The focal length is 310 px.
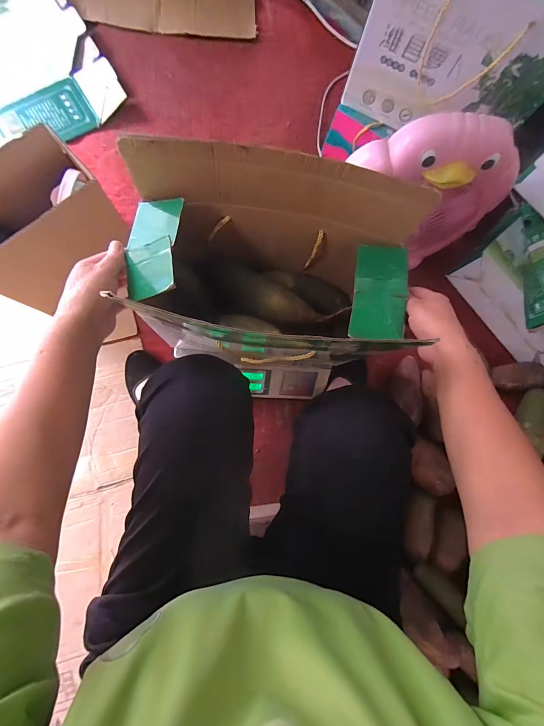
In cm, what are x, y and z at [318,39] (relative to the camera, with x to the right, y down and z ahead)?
(12.9, -90.1, 86.3)

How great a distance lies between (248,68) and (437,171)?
27.56 inches

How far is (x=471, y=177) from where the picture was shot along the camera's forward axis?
504 millimetres

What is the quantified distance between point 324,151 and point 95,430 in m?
0.890

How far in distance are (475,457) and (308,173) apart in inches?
13.54

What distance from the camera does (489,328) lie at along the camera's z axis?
0.821 m

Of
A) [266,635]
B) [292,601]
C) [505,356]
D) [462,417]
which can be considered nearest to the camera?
[266,635]

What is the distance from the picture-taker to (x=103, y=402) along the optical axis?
0.708m

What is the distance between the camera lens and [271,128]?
845mm

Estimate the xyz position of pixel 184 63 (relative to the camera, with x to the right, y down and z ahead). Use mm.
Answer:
(-234, -797, 823)

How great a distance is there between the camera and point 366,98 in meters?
0.666

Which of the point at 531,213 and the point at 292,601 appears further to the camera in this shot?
the point at 531,213

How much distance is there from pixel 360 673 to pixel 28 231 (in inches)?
27.10

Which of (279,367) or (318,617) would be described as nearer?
(318,617)

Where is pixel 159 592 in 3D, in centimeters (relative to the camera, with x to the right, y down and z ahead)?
(-11.7, 23.8, 32.1)

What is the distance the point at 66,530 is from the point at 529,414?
106.1cm

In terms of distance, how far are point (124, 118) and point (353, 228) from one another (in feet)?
2.459

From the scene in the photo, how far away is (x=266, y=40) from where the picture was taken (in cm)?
86.1

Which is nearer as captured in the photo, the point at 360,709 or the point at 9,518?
the point at 360,709

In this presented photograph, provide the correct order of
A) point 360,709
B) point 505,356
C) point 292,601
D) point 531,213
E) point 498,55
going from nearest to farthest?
point 360,709 → point 292,601 → point 498,55 → point 531,213 → point 505,356

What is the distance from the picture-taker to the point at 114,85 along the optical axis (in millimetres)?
759

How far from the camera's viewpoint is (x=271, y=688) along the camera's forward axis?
0.637 ft

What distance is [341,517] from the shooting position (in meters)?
0.348
